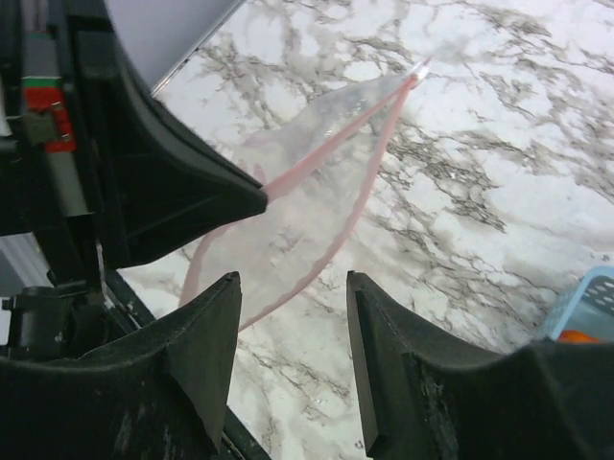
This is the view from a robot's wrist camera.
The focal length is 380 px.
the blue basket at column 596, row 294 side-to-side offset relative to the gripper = right by 28.9 cm
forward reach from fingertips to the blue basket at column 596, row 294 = 10.7 cm
